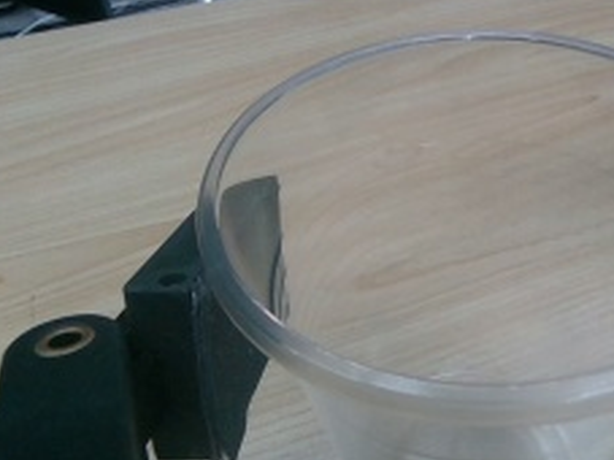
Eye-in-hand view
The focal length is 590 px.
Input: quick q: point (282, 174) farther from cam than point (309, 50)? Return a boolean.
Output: false
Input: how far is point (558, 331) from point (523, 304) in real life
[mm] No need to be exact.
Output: 13
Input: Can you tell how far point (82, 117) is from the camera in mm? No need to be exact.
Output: 287
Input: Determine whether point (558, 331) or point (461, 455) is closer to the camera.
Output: point (461, 455)
